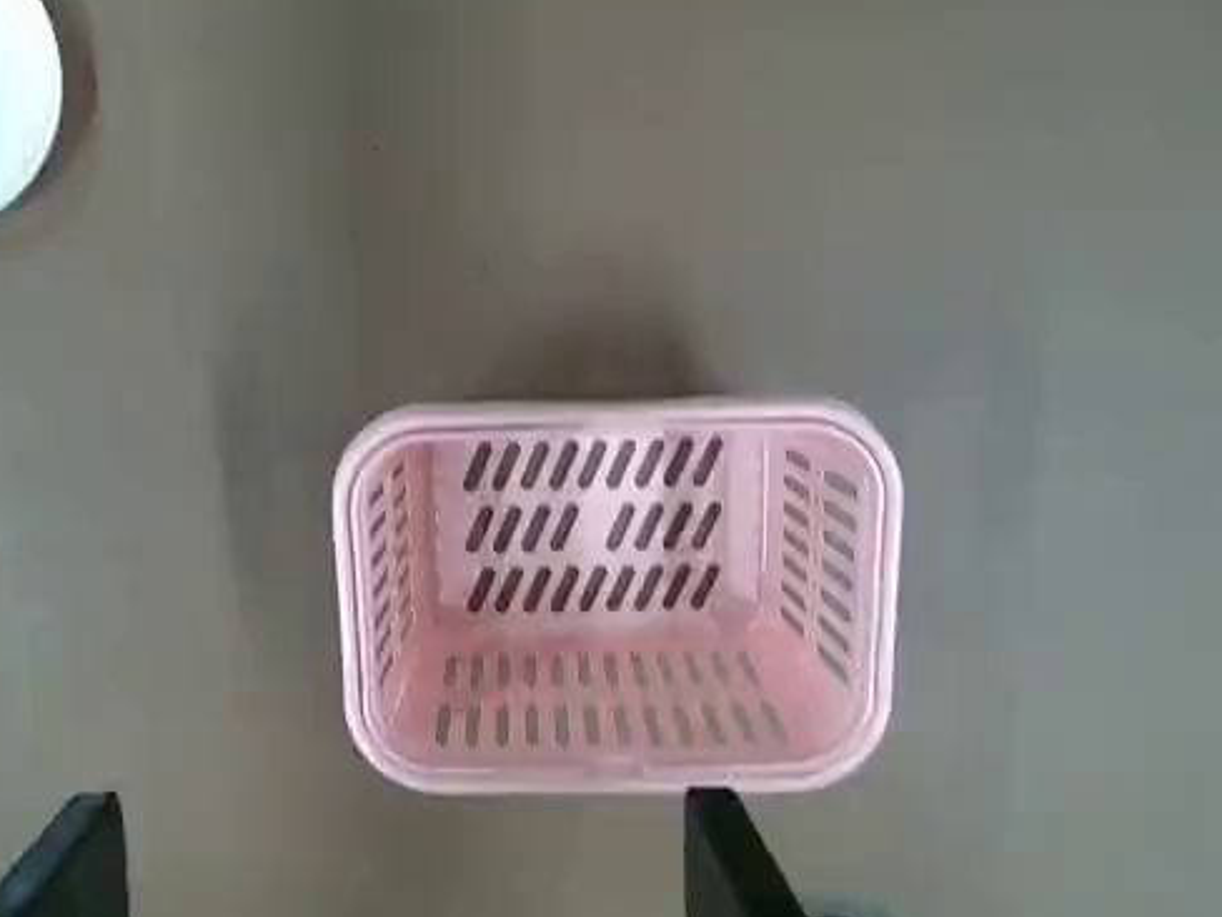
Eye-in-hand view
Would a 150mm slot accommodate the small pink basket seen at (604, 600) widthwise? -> nope
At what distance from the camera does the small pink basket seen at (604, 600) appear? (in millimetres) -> 634mm
